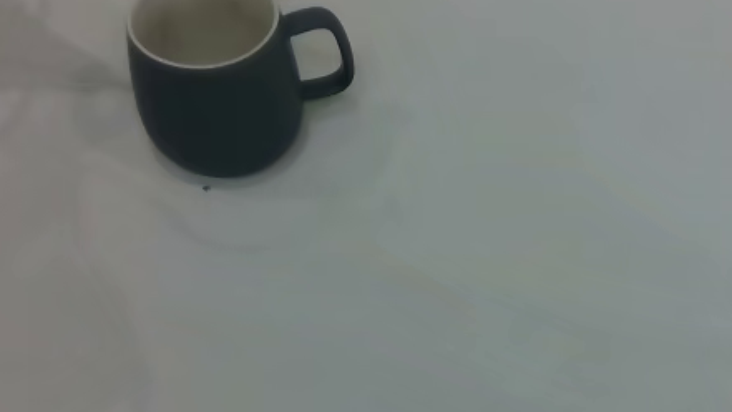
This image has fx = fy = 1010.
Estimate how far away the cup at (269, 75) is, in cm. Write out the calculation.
Real size: about 13.0 cm
Opposite edges: (131, 75), (352, 75)
Size in the image = 352 - 131 = 221 px
Depth = focal length * real size / size in the image = 1010 * 13.0 / 221 = 59.4 cm
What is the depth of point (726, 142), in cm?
62.4
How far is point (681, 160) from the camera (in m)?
0.616
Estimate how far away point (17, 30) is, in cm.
65.1
